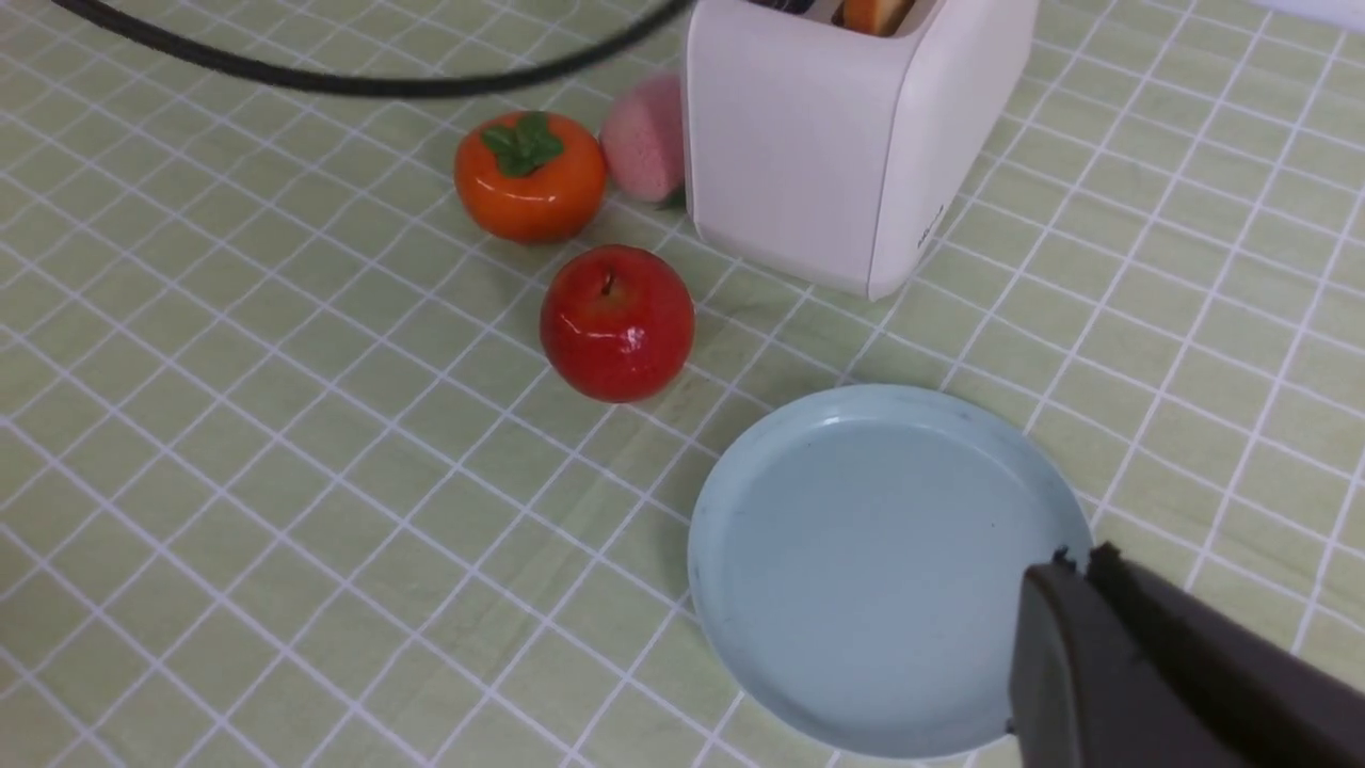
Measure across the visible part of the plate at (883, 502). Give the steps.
Real size ≈ 18.4 cm
Edges: (798, 730), (952, 398)
Apparent size = √((952 - 798)² + (730 - 398)²) = 366 px
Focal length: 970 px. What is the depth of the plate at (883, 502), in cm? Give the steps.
Depth = focal length · real size / apparent size = 970 · 18.4 / 366 = 48.8 cm
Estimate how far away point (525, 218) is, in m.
0.572
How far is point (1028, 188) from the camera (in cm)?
60.2
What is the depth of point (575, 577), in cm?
47.8
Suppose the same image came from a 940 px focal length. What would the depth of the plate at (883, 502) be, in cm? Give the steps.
Depth = focal length · real size / apparent size = 940 · 18.4 / 366 = 47.3 cm
